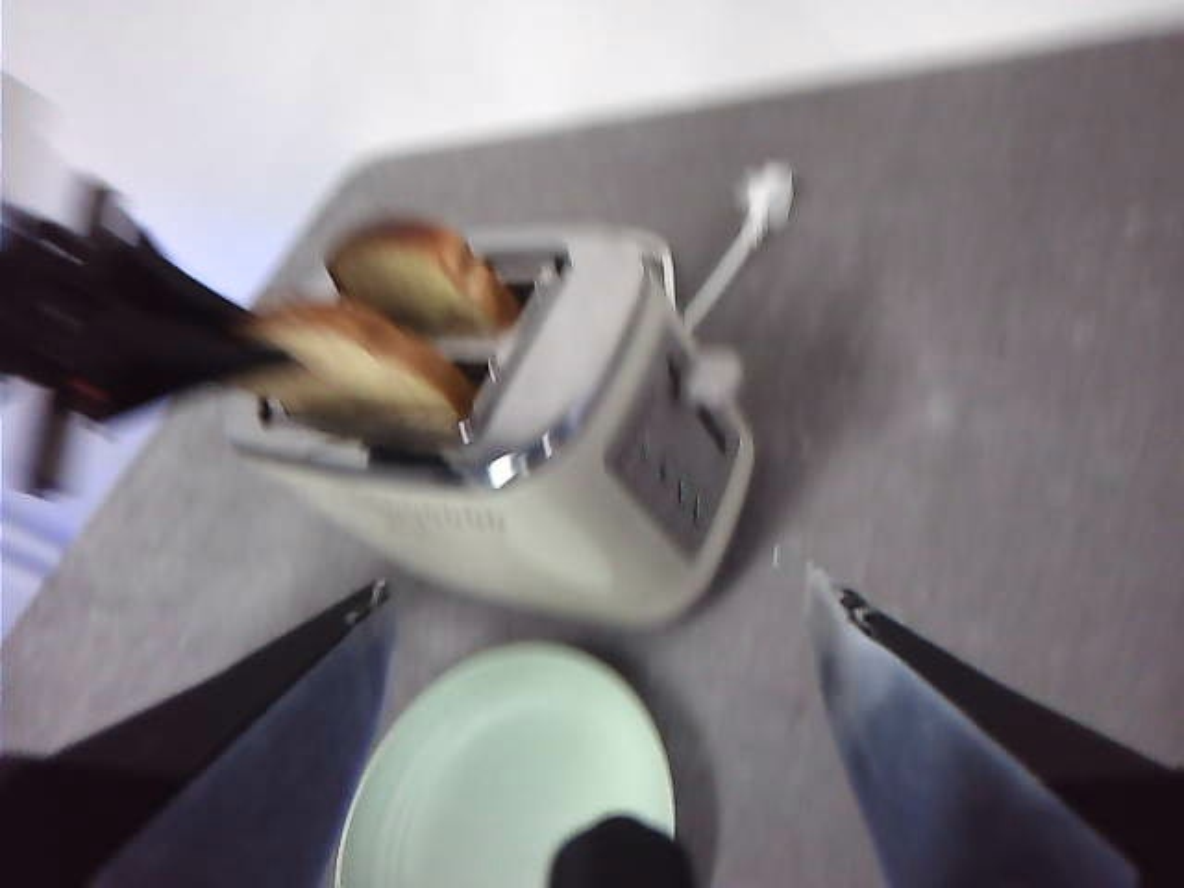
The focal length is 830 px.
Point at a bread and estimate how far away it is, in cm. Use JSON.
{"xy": [363, 378], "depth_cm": 37.2}
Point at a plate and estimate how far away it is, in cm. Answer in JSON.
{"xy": [528, 744], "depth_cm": 45.6}
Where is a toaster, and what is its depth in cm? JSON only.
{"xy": [585, 494], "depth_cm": 36.0}
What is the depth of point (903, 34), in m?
0.653
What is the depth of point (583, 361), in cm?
35.8
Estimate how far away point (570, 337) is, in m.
0.370
